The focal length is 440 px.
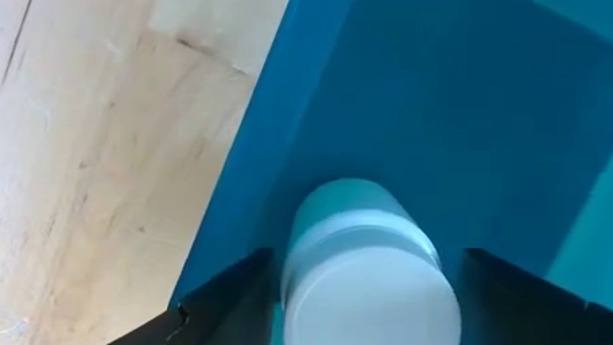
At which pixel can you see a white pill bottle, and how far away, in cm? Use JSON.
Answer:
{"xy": [368, 293], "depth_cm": 8.3}

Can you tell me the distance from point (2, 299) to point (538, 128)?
0.645 ft

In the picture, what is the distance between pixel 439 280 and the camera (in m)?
0.08

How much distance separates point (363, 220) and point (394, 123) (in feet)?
0.20

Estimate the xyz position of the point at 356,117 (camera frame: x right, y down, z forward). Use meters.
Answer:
(0.017, -0.018, 0.147)

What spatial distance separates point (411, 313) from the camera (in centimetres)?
8.3

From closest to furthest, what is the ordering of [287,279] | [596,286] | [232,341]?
1. [232,341]
2. [287,279]
3. [596,286]

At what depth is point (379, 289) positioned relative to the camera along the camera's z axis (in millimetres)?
83

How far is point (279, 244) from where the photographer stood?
15.4cm

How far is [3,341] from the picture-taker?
0.526ft

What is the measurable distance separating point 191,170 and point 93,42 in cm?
5.0

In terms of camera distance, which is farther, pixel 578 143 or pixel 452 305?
pixel 578 143

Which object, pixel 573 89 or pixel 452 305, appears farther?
pixel 573 89

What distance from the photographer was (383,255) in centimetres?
8.3

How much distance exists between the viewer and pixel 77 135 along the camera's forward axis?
0.15 m

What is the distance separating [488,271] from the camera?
0.09 meters

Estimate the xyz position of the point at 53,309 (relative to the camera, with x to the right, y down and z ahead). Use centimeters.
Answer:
(-9.0, 4.9, 15.9)
